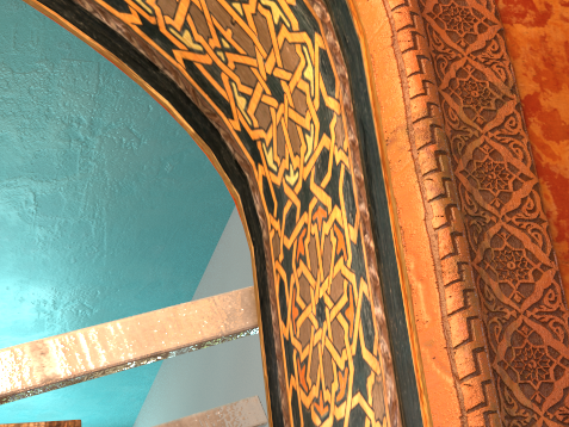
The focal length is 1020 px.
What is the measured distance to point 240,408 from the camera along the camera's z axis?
4.57 meters

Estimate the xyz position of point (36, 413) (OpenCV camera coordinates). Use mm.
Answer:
(-1963, 1650, 8806)

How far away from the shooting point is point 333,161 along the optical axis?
2.59 metres

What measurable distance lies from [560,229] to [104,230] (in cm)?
425

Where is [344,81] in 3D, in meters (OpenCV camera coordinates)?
(0.14, -0.32, 2.54)

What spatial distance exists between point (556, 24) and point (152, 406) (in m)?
6.54

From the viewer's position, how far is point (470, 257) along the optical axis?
82.9 inches

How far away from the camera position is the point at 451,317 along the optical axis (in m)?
1.97

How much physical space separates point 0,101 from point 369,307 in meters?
3.13

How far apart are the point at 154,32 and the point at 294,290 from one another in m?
0.97

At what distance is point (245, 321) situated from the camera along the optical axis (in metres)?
3.32

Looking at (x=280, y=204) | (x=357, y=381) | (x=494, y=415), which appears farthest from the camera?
(x=280, y=204)

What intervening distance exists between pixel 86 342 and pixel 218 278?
128 inches

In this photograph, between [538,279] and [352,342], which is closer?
[538,279]

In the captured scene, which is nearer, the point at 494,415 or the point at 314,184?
the point at 494,415

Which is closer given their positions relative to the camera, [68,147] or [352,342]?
[352,342]

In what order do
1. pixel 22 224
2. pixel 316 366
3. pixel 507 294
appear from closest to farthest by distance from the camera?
pixel 507 294 < pixel 316 366 < pixel 22 224

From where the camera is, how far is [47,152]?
540 cm

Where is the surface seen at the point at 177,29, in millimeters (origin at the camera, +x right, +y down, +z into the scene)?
(-316, -545, 3224)

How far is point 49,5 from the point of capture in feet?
11.6

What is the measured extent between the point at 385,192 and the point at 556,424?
63cm

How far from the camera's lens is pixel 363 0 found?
94.7 inches

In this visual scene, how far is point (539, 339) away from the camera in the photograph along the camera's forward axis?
207 cm
